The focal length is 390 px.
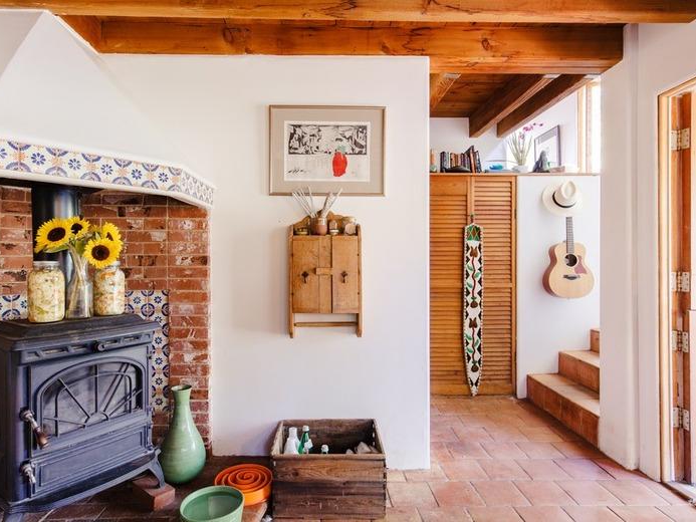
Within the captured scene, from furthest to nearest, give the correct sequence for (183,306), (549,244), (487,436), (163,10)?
(549,244)
(487,436)
(183,306)
(163,10)

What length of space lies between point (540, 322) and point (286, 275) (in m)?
2.34

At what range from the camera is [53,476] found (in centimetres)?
147

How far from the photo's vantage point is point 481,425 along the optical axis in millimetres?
2797

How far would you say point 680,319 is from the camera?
7.05ft

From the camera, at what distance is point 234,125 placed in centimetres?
221

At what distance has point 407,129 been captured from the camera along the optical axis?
2.26 metres

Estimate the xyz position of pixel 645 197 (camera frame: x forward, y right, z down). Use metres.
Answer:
(2.22, 1.61, -0.35)

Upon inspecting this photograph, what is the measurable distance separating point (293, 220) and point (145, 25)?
4.47 ft

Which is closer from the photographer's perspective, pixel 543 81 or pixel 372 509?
pixel 372 509

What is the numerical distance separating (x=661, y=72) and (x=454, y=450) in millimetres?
2377

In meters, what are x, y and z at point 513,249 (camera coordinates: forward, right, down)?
(3.39, 1.39, -0.10)

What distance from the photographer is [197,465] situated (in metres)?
1.93

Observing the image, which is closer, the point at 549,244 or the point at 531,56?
the point at 531,56

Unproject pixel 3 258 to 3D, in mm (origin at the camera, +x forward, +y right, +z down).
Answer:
(1823, -1652, -13)

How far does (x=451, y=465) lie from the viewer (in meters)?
2.26

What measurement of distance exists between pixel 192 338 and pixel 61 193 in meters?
0.96

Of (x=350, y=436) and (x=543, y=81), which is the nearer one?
(x=350, y=436)

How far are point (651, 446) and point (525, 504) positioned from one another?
84 cm

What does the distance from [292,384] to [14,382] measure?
4.12 ft

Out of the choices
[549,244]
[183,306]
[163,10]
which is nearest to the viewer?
[163,10]

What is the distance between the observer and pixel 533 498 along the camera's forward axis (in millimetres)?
1969

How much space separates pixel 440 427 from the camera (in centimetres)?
276
